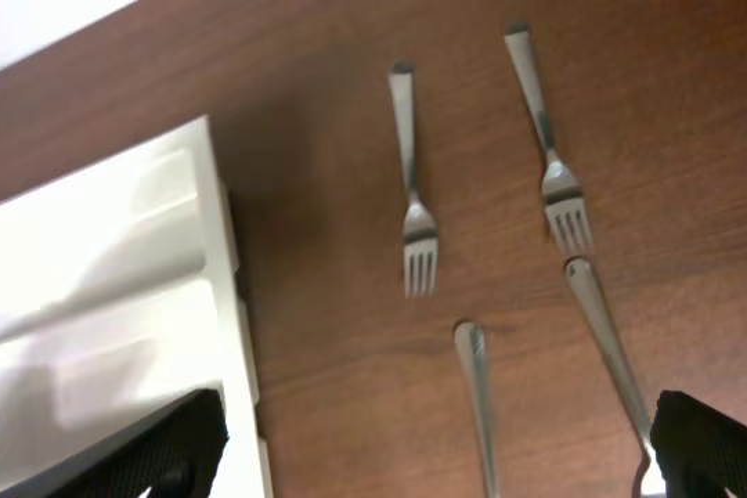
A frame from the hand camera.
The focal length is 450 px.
Input: Is the metal handle at (468, 331) sitting left or right of the fingertips?
(a) right
(b) left
Output: a
Input: how far ahead along the gripper direction is the metal handle at (468, 331)
(a) 5.2 centimetres
(b) 9.7 centimetres
(c) 2.8 centimetres
(d) 18.0 centimetres
Output: d
